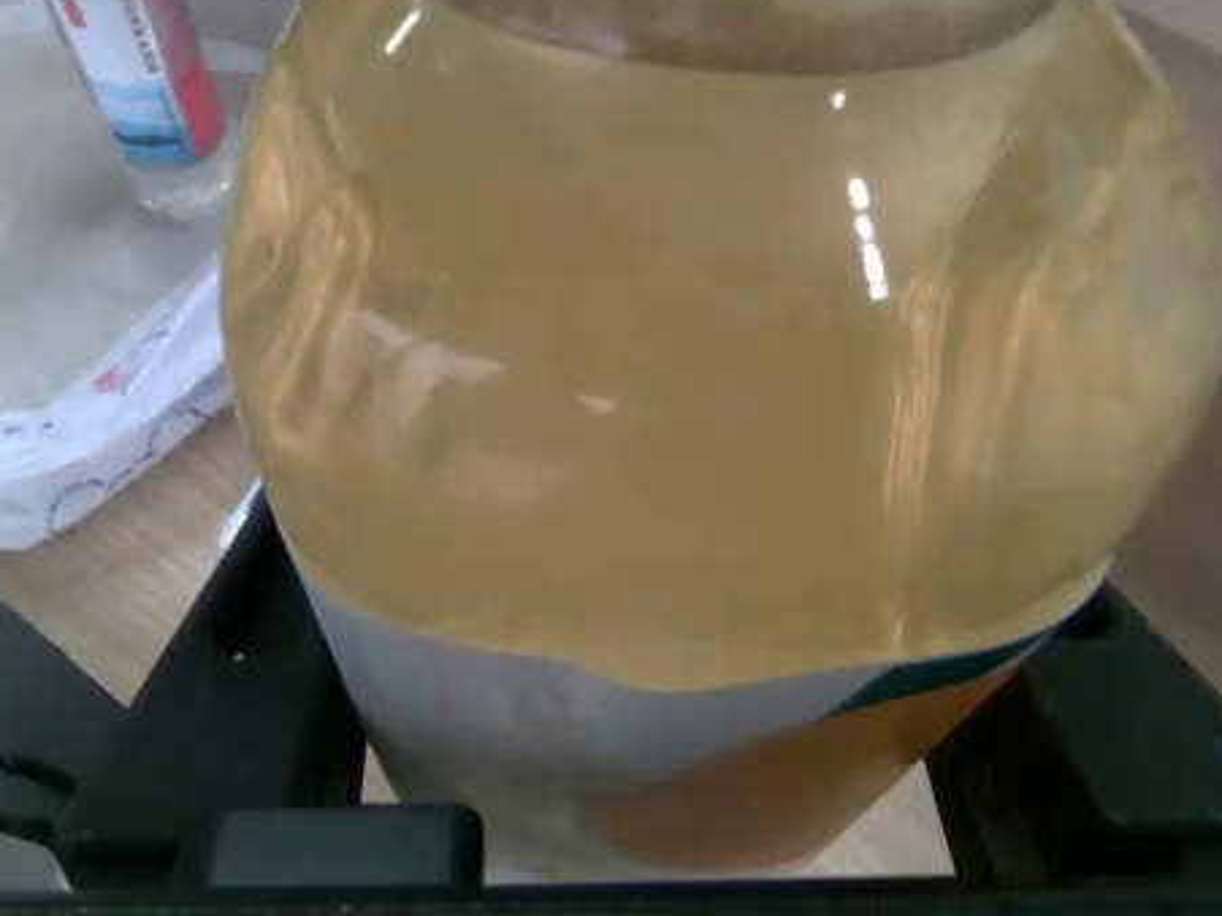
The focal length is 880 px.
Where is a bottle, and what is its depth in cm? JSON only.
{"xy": [128, 4], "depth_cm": 37.1}
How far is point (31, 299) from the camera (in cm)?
45.2
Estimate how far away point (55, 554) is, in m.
0.392
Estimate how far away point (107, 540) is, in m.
0.398
